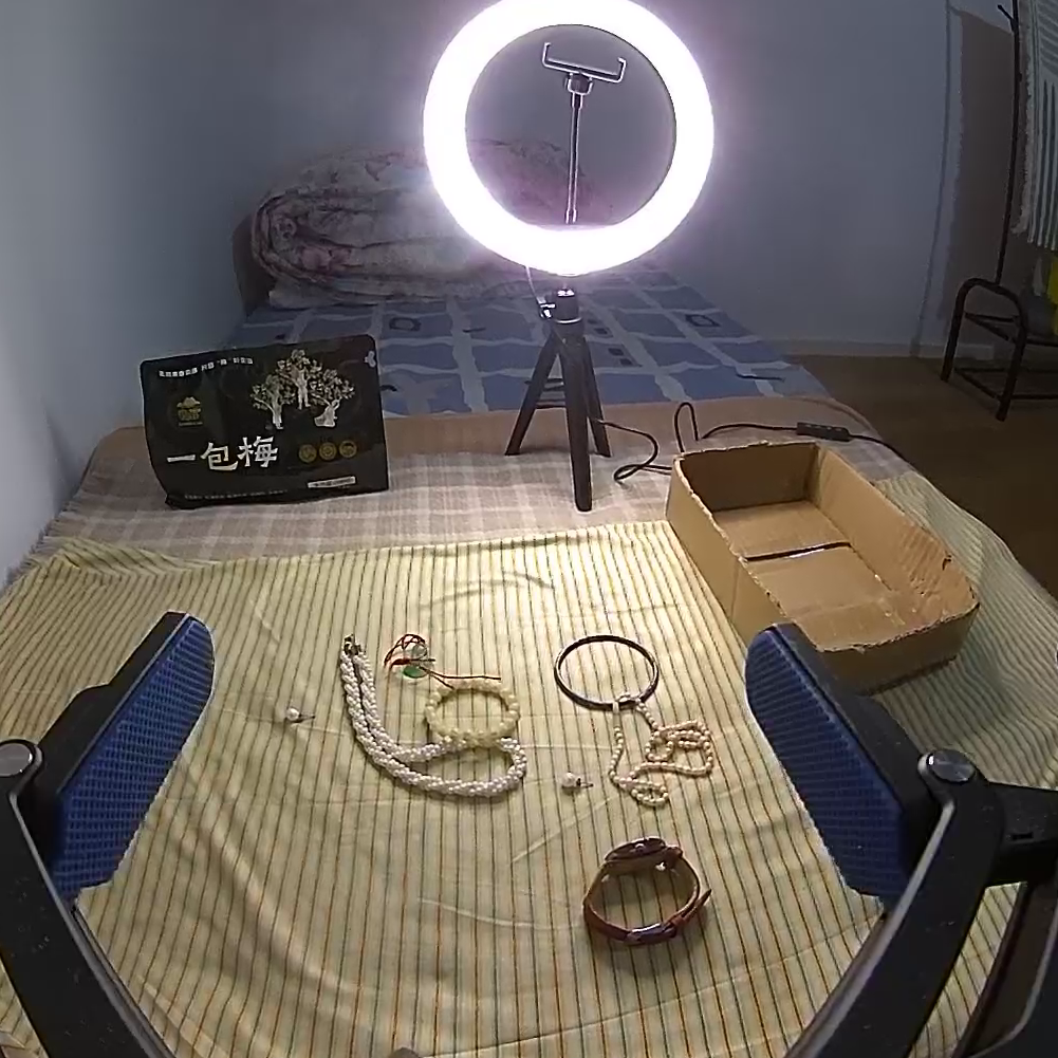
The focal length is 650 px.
Query: Determine the physical width of the black printed package at (255, 423).
Result: 15.1 cm.
Query: When you look at this photo, can you tell me which of the two, the striped cloth at (296, 914) or the black printed package at (255, 423), is positioned farther away from the camera that took it?
Result: The black printed package.
Query: What's the range from the camera to the tripod at (565, 332)?
Result: 60.2 cm.
